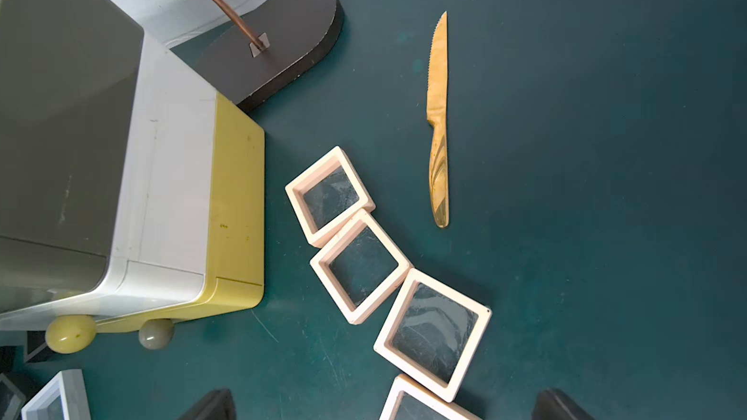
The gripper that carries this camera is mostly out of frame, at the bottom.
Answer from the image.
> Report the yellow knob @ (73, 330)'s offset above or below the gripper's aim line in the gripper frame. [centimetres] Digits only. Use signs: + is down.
8.3
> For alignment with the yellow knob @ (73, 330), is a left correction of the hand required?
Yes
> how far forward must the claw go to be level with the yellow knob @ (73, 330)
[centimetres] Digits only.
12.2
